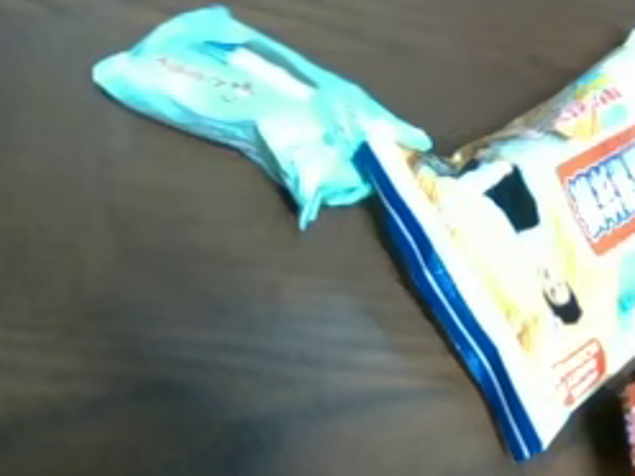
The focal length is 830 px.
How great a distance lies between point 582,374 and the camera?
1.031 ft

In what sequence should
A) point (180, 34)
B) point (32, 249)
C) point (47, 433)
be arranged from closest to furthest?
point (47, 433), point (32, 249), point (180, 34)

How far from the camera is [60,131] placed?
0.351 meters

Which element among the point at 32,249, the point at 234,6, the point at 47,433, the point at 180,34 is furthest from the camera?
the point at 234,6

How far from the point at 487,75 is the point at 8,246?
0.246 meters

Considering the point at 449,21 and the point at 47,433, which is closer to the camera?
the point at 47,433

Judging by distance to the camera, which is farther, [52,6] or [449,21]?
[449,21]

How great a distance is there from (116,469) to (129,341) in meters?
0.047

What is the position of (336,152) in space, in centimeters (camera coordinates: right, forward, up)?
(0.8, 33.0, 3.4)

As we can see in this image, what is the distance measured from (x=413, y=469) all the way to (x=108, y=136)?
0.184m

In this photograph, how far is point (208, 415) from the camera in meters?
0.300

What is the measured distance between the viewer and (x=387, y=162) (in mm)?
325

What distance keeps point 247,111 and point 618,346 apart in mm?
177

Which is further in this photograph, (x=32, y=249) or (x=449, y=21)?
(x=449, y=21)

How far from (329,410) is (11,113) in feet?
0.582

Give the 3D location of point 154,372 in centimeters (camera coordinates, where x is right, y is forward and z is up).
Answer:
(-5.8, 30.5, -4.9)

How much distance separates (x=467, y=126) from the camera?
40.4 cm

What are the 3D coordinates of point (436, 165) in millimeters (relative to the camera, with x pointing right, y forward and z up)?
(48, 332, 29)

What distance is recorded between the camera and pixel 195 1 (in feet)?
1.337

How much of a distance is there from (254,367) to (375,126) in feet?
0.355

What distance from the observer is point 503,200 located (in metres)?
0.326

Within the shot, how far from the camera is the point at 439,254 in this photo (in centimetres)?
31.5

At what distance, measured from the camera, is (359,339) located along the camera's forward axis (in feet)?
1.081
